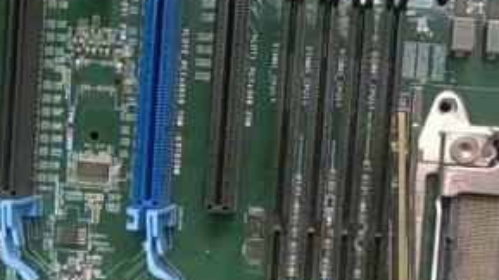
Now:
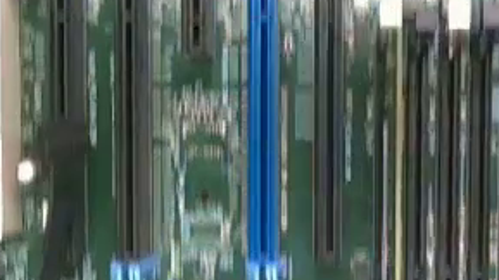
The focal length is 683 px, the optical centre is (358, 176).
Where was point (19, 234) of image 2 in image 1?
out of view
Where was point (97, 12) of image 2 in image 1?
out of view
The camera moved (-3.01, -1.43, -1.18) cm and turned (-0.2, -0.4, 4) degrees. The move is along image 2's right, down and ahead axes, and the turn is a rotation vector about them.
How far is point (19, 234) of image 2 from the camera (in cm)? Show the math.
Match in image 1: out of view, so can't triangulate
Depth by eye ≈ 21.5 cm
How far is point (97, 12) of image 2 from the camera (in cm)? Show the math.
Match in image 1: out of view, so can't triangulate
Depth by eye ≈ 21.4 cm
